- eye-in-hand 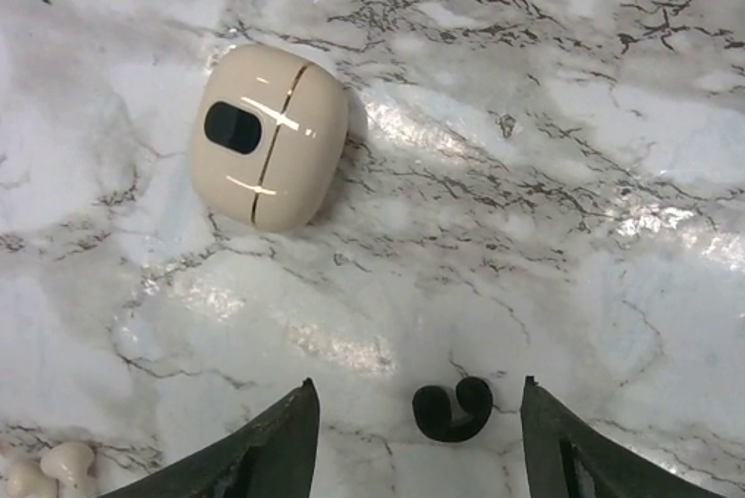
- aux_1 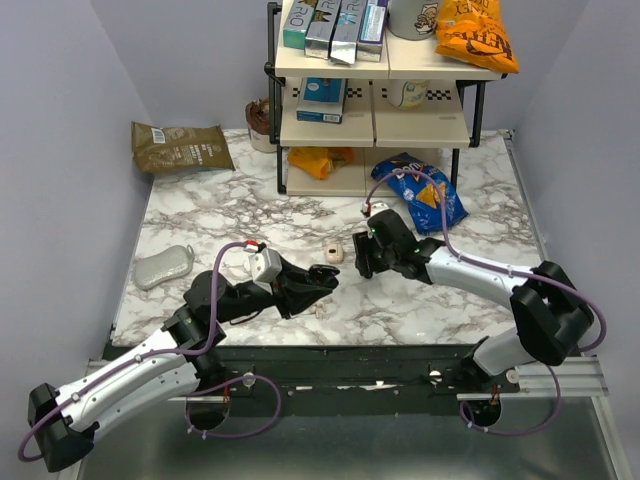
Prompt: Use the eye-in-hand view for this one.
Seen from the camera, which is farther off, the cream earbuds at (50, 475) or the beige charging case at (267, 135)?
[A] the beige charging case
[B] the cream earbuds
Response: [B]

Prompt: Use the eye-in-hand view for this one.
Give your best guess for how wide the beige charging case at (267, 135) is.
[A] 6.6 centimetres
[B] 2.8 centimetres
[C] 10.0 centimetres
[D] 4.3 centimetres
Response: [D]

